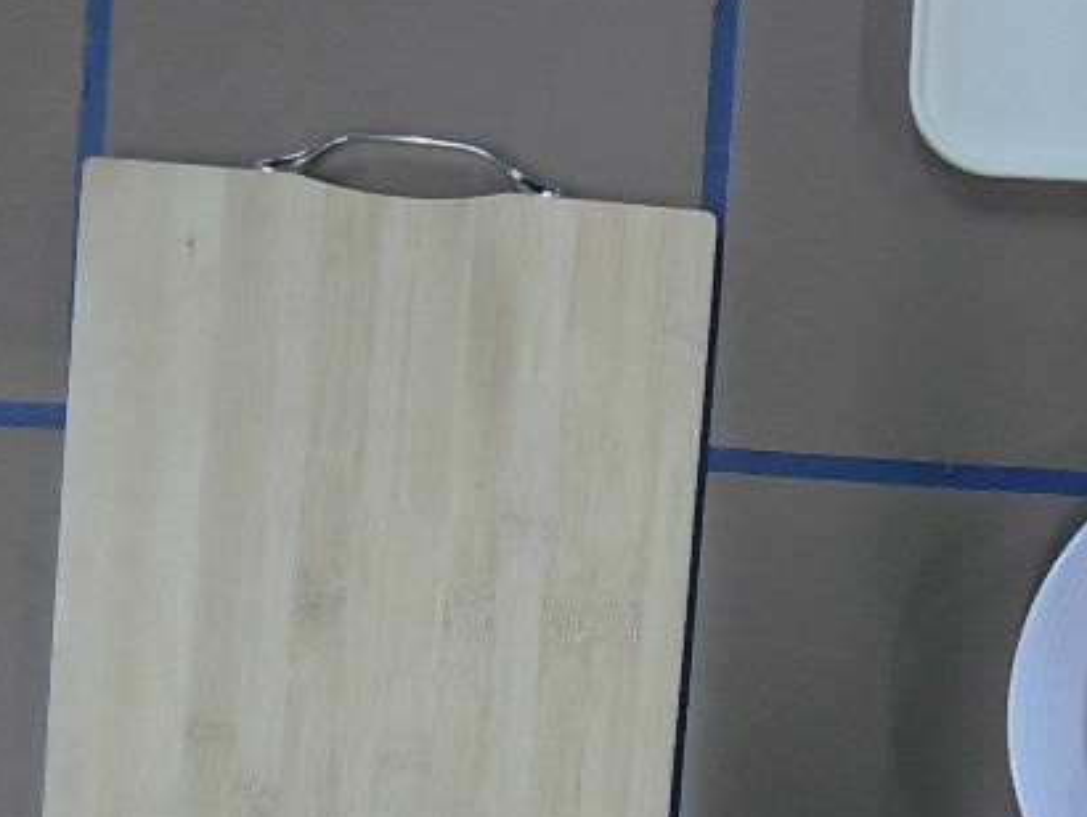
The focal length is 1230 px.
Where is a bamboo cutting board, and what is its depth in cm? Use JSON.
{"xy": [385, 436], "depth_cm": 47.8}
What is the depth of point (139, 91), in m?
0.475
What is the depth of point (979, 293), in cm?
48.7
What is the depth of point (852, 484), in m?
0.490
